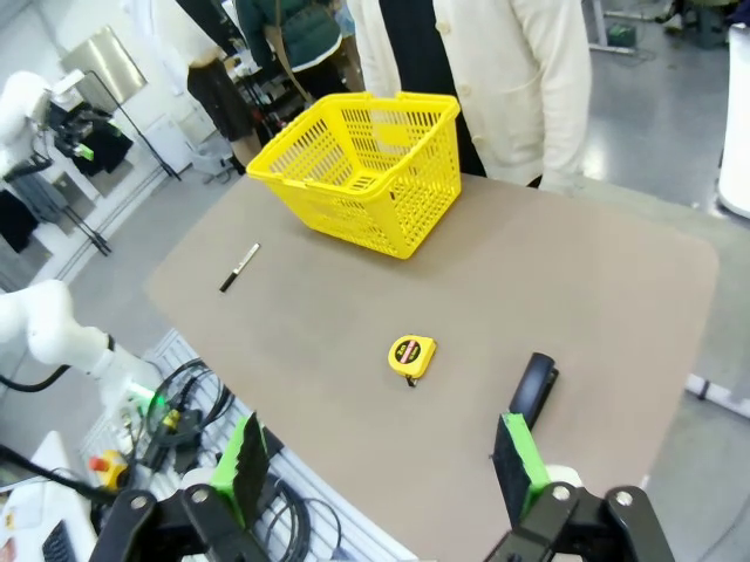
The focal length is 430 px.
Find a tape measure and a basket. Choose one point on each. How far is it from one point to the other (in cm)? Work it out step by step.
Tape measure: pixel (410, 356), depth ≈ 58.2 cm
Basket: pixel (363, 166), depth ≈ 90.8 cm
Offset in the image plane ≈ 37.1 cm
Depth offset = 90.8 − 58.2 = 32.6 cm
Distance = √(offset in the image plane² + depth offset²) = √(37.1² + 32.6²) = 49.4 cm
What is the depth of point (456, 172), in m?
0.707
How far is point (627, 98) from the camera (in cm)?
198.1
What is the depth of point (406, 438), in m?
0.563
